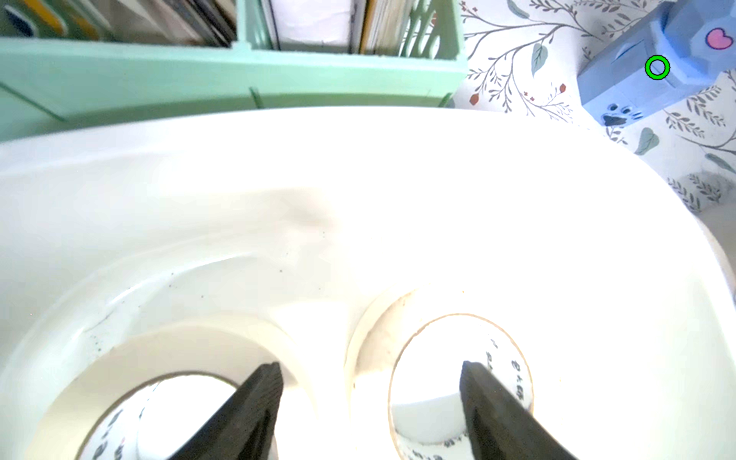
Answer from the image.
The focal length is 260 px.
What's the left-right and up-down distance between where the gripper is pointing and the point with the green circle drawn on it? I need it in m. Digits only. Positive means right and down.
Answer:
(0.194, -0.101)
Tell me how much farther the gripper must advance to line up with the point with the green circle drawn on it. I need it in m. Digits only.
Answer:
0.138
